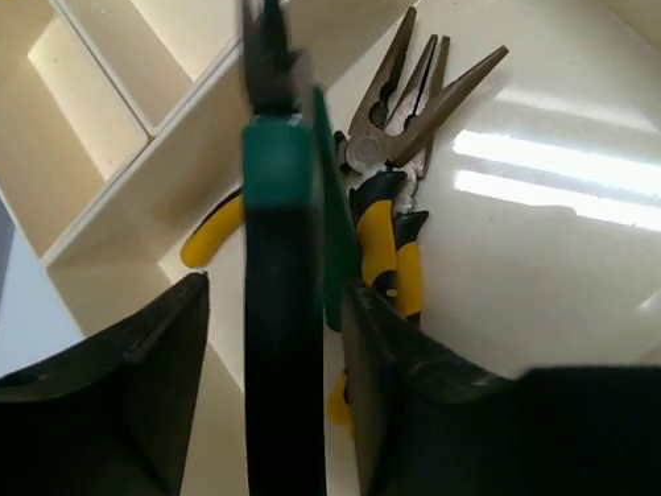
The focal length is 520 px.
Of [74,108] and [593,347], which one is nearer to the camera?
[593,347]

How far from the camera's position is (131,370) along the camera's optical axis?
0.083 m

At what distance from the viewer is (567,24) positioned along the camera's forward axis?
193 mm

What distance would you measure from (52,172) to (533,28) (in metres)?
0.222

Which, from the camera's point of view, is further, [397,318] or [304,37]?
[304,37]

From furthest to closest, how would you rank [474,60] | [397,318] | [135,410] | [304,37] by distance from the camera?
[474,60], [304,37], [397,318], [135,410]

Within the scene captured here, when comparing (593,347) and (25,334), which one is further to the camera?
(25,334)

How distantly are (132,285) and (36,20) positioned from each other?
0.582ft

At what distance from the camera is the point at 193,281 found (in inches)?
5.35

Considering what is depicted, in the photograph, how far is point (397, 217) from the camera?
8.02 inches

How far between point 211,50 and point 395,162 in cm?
11.5

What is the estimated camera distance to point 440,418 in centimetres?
5.1

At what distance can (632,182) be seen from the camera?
188 mm

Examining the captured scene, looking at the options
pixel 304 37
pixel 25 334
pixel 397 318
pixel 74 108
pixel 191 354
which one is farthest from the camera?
pixel 25 334

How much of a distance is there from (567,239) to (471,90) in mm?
66

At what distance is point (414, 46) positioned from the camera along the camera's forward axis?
213mm

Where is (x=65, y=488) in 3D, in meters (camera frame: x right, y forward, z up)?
(-0.033, 0.063, -0.030)

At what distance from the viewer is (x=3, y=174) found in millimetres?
215

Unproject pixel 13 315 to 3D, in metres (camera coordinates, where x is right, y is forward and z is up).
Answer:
(-0.196, 0.307, -0.042)

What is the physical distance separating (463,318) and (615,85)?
0.331 feet

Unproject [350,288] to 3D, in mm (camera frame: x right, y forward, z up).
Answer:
(5, 134, -10)

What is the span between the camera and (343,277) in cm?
17.7

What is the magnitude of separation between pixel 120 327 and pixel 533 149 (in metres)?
0.163
